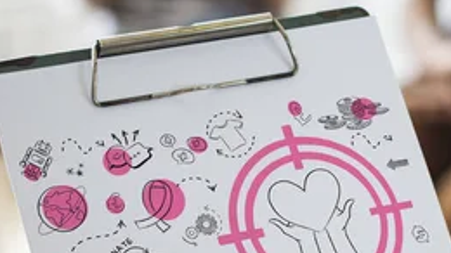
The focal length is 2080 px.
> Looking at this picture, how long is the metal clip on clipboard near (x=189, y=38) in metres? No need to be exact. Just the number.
0.11
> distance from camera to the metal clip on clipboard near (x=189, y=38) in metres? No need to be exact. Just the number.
1.16
